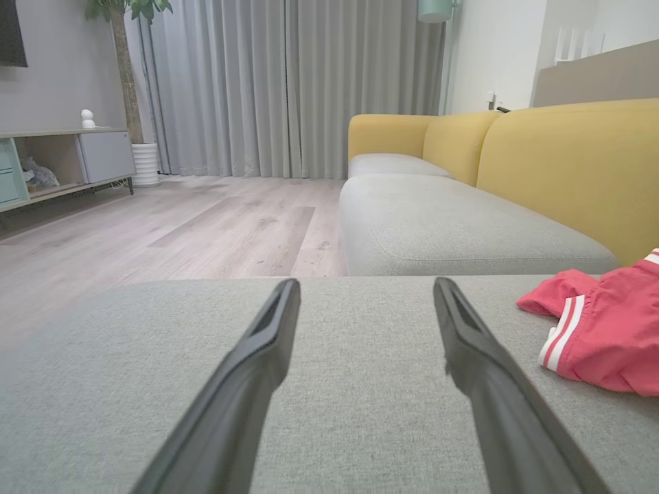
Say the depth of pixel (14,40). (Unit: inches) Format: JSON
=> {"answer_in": 79}
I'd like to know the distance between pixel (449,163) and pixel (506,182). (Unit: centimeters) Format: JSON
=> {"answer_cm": 73}
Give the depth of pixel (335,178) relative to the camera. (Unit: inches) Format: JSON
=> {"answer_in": 146}
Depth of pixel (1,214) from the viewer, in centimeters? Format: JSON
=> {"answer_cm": 205}
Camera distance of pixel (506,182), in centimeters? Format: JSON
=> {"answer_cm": 130}
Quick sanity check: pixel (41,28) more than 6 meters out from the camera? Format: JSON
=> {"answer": false}
